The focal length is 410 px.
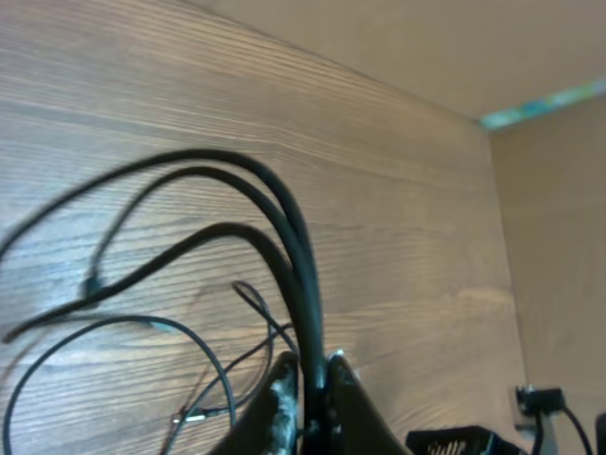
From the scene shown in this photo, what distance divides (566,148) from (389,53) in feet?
1.610

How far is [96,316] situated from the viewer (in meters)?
0.369

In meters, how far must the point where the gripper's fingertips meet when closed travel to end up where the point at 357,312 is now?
0.502

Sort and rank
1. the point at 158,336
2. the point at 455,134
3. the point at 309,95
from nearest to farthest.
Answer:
the point at 158,336 → the point at 309,95 → the point at 455,134

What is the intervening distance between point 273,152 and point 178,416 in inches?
12.60

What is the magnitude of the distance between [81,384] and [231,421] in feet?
0.511

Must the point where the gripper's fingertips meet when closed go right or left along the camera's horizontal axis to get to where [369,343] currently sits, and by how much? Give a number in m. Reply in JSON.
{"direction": "right", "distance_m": 0.093}

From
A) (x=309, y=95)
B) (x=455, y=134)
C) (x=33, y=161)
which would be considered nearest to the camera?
(x=33, y=161)

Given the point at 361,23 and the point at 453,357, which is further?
the point at 453,357

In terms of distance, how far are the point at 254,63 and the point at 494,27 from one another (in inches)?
13.82

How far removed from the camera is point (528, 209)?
900mm

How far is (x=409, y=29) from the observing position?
0.572 meters

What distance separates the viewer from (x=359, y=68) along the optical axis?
0.661 metres

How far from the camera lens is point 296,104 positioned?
0.571 metres

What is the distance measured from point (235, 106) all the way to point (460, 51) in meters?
0.379

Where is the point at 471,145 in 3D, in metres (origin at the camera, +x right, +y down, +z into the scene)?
(0.377, -0.182, 0.902)

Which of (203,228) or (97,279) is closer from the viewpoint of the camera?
(97,279)

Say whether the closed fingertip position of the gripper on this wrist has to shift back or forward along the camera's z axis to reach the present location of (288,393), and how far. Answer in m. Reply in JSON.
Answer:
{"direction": "back", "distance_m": 0.022}

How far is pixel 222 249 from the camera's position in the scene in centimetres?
46.1

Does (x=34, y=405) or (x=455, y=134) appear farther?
(x=455, y=134)

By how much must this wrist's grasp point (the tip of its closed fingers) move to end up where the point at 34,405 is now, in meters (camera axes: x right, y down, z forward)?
(-0.216, 0.107, 0.235)

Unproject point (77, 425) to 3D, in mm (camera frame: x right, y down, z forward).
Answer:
(-188, 165, 346)

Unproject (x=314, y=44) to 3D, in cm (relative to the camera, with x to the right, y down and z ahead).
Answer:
(1.8, -26.3, 59.0)

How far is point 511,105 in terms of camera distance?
84.9 cm

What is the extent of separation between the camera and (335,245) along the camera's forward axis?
1.888ft

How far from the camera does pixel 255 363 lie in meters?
0.464

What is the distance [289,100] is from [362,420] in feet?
1.780
